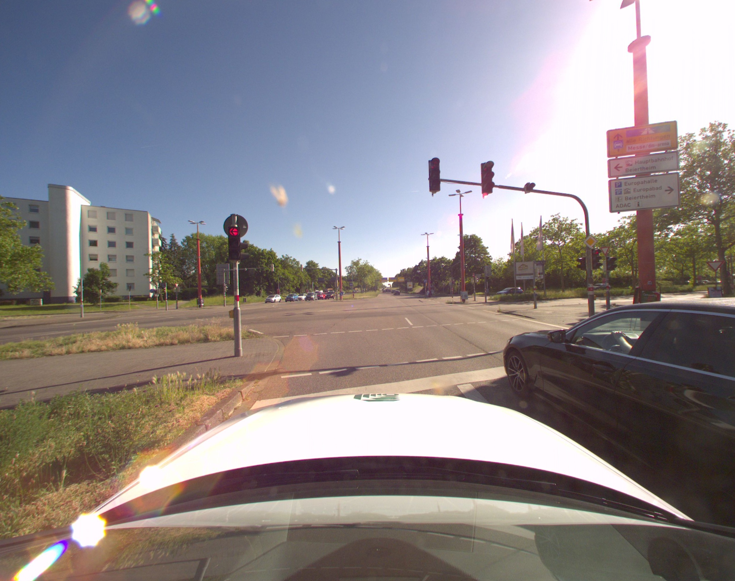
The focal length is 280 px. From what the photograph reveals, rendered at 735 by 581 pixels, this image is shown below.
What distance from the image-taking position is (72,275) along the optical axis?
48547 millimetres

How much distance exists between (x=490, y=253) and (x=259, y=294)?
5709 centimetres

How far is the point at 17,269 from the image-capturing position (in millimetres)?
35621

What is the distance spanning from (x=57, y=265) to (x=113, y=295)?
9128 millimetres

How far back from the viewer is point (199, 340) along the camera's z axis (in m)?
9.31

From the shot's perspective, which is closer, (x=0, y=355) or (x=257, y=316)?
(x=0, y=355)

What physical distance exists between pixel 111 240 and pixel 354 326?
6684cm

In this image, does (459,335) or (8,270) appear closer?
(459,335)

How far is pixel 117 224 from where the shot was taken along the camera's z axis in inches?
2148

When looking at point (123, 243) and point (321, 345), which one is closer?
point (321, 345)

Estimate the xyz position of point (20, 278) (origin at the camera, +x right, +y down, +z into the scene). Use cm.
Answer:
(-4213, -119, 3290)

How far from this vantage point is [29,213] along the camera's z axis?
48.7m

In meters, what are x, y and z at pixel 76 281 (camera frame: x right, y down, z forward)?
(-53.47, -1.28, 49.64)

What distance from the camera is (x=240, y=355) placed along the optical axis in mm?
6841

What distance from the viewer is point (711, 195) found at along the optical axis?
21692 millimetres

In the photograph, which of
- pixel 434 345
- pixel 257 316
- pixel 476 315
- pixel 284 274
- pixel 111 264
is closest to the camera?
pixel 434 345

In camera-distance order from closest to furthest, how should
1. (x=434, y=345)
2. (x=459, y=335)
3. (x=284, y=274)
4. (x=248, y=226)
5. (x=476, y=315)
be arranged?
(x=248, y=226), (x=434, y=345), (x=459, y=335), (x=476, y=315), (x=284, y=274)

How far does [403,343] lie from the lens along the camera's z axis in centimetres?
797

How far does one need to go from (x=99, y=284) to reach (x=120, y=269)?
13.2 metres

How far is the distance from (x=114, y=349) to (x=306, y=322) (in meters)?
7.34

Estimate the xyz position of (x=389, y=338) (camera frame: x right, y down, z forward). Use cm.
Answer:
(55, 161, 908)

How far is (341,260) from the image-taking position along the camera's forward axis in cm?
4837

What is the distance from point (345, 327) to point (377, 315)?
5.05 metres
